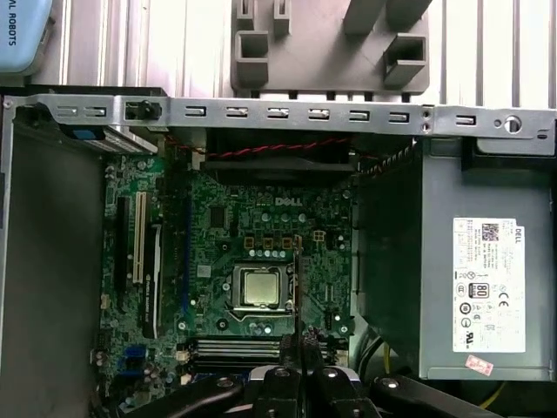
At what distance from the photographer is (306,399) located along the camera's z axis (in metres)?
0.122

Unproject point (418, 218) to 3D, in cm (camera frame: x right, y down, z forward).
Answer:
(8.4, 0.3, 20.5)

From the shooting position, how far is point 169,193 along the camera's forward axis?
0.912 feet

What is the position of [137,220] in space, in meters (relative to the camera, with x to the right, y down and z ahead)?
(-0.132, 0.007, 0.326)

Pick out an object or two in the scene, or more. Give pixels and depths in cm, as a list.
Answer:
- processor [260,287]: 33.2 cm

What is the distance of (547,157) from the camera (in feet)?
0.622

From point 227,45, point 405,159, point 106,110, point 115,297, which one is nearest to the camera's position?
point 106,110

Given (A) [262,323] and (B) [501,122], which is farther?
(A) [262,323]

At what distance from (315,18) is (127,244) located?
0.297m

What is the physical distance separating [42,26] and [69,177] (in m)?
0.170

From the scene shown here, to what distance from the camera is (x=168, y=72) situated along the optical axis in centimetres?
35.7

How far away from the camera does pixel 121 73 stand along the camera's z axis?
35.6 centimetres

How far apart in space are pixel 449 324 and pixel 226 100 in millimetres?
178

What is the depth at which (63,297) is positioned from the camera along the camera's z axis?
0.269 metres

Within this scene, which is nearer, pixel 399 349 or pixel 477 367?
pixel 477 367

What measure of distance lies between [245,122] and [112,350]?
0.892ft

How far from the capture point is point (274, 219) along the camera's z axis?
0.340 m

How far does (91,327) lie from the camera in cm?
32.0
